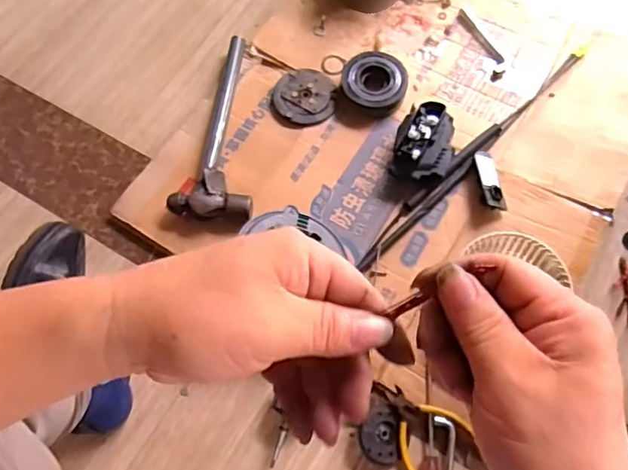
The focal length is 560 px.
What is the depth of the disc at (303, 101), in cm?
93.7
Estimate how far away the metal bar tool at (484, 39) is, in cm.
98.8
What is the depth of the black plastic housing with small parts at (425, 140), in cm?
85.6
